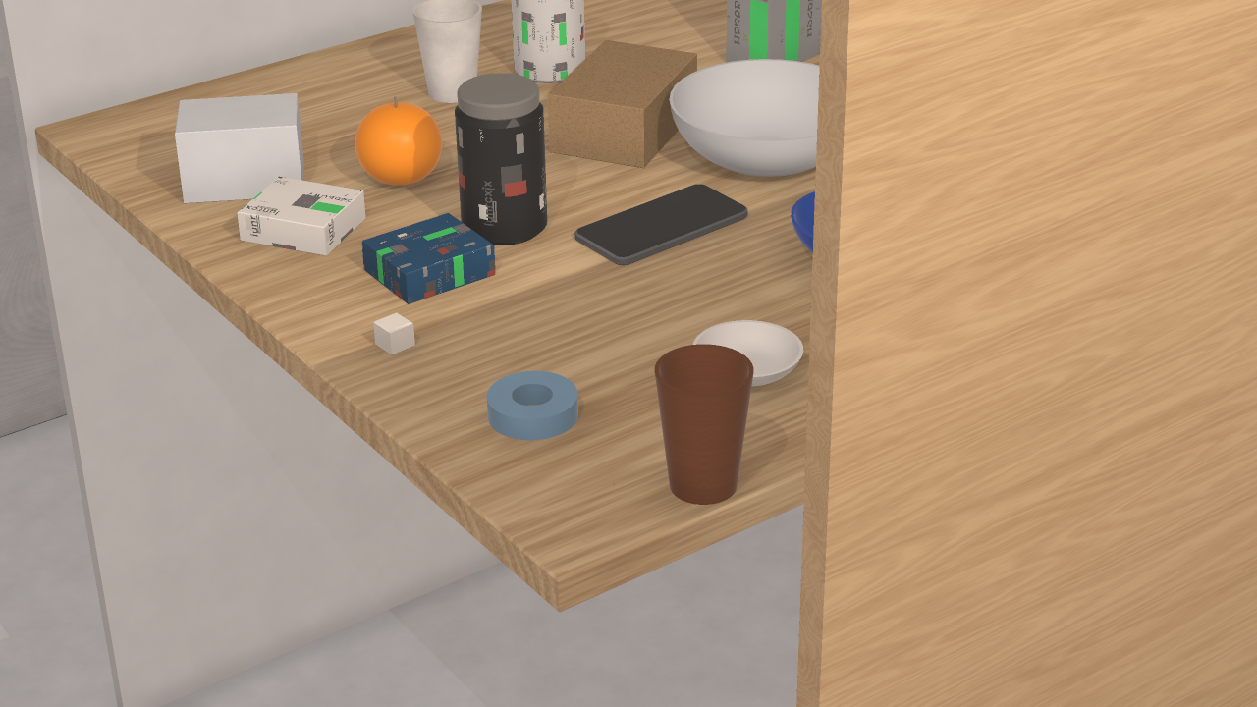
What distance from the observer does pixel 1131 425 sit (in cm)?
132.1

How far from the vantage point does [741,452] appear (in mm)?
1578

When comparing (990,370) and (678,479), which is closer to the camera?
(990,370)

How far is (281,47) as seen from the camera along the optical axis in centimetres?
227.6

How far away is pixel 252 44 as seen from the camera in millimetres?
2254

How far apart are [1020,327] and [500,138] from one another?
0.748 meters

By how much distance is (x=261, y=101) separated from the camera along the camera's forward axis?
2.020 m

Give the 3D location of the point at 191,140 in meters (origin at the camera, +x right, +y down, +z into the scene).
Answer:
(-0.397, -0.193, 1.969)

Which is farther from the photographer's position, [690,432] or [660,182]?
[660,182]

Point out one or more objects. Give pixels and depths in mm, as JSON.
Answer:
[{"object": "block", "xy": [394, 334], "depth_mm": 1755}, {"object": "bowl", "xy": [759, 346], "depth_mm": 1756}]

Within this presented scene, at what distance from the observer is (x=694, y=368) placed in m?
1.583

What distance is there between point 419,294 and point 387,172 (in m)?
0.200

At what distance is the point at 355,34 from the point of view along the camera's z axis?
2.324 meters

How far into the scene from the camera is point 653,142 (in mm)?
2063

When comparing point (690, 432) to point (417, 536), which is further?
point (417, 536)

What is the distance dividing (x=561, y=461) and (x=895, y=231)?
0.564 metres

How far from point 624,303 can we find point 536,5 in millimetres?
471

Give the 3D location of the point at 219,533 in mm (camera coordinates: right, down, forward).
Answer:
(-470, 207, 2498)
